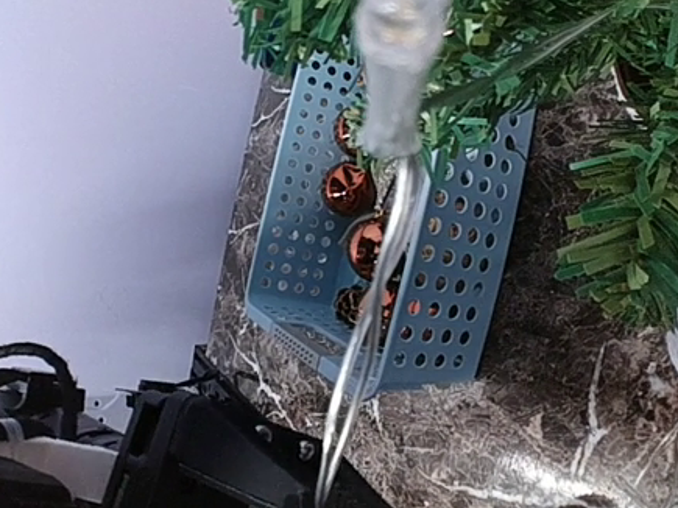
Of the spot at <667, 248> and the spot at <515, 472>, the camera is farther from the spot at <515, 472>.
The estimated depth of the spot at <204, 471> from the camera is 13.8 centimetres.
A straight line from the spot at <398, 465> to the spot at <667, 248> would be 32.0 centimetres long.
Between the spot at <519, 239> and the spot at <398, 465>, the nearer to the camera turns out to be the spot at <519, 239>.
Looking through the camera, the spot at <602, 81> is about 27.3 centimetres away.
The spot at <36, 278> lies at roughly 69.6 centimetres from the camera.
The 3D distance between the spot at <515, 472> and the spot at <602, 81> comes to 23.2 centimetres.
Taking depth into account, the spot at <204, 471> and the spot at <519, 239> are 24.2 centimetres apart.
